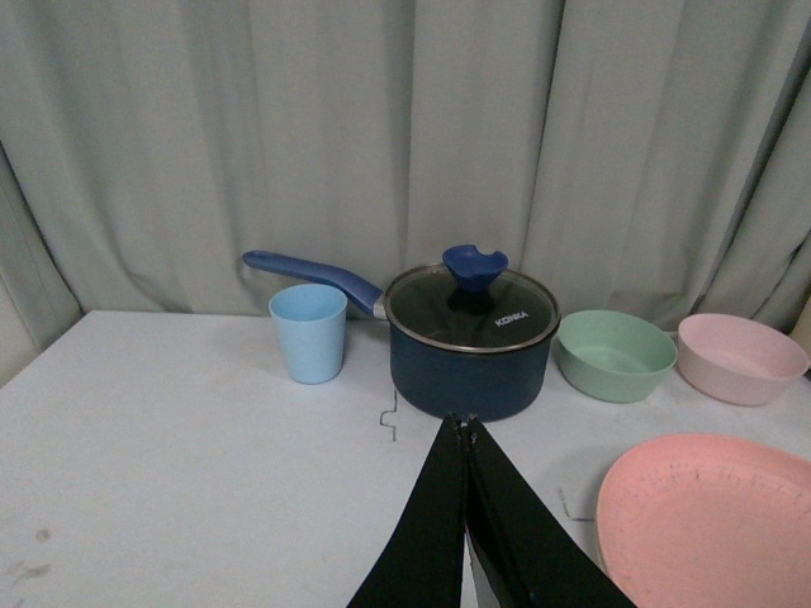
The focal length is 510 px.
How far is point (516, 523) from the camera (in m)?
0.070
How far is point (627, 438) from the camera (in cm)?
47.3
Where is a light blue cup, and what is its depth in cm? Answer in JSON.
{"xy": [294, 309], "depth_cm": 53.8}
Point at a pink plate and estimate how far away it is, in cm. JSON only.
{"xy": [705, 513], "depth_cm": 38.9}
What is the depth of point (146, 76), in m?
0.457
